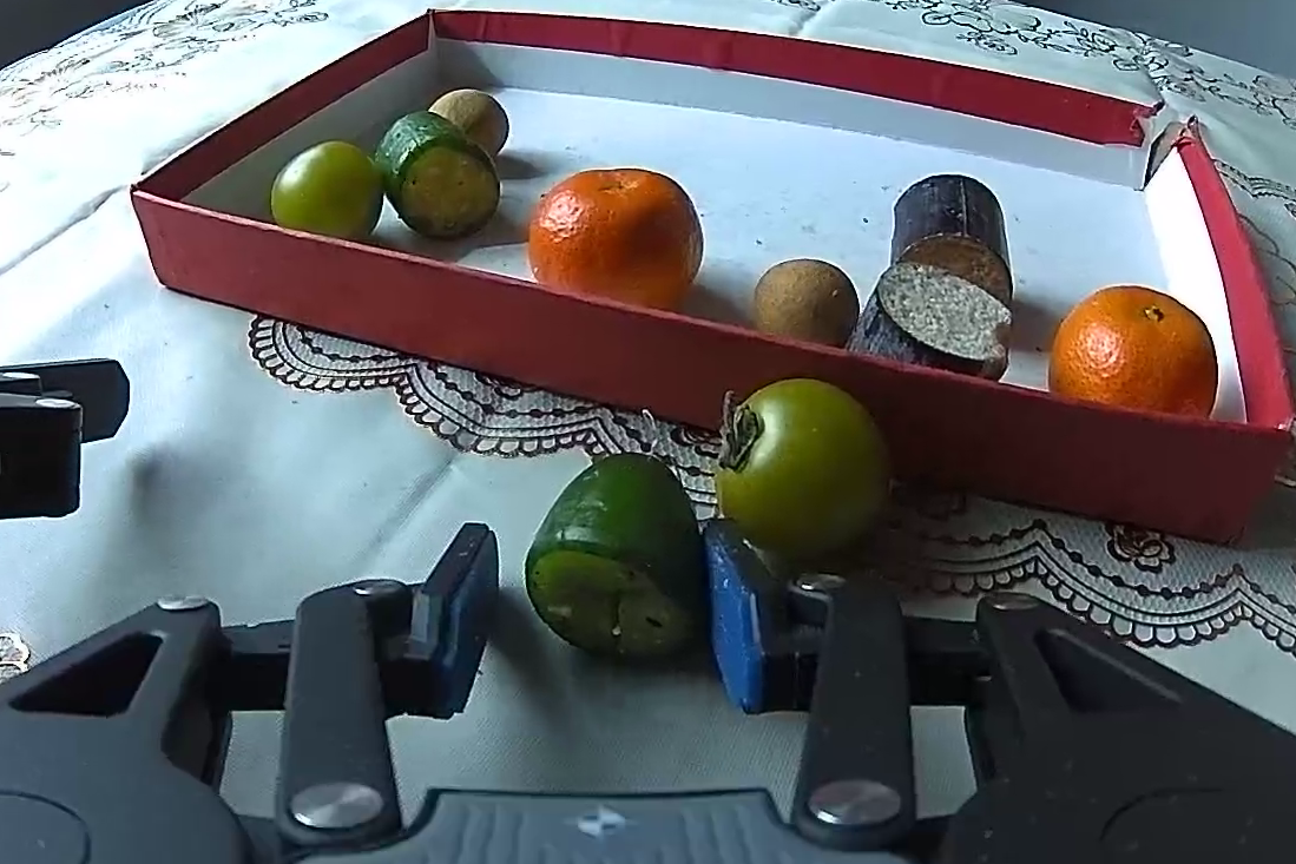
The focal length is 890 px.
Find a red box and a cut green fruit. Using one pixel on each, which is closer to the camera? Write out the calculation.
Red box: at (1113, 190), depth: about 29.2 cm
Cut green fruit: at (439, 179), depth: about 25.7 cm
Comparison: 25.7 < 29.2
Closer: cut green fruit
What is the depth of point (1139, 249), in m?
0.262
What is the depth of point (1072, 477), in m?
0.167
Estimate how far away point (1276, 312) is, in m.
0.234
